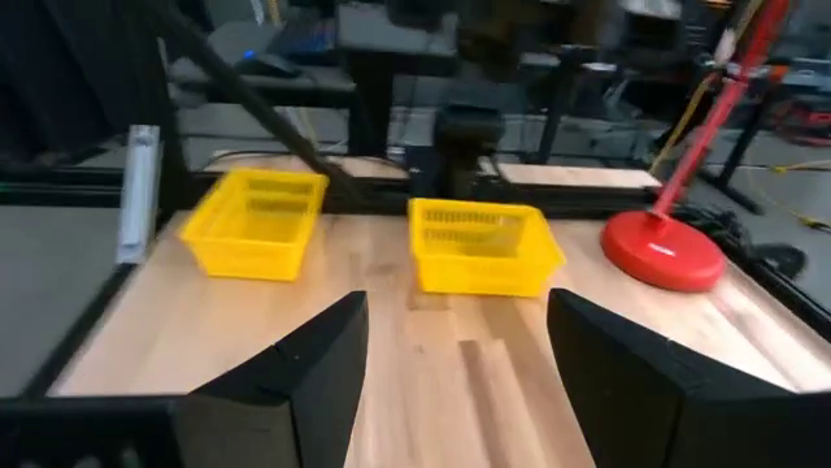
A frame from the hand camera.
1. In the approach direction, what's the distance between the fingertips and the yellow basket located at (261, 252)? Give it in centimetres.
28.4cm
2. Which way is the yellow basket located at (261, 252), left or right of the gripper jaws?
Left
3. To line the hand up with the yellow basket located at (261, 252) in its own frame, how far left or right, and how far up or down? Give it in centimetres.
Left 17.2cm, down 10.7cm
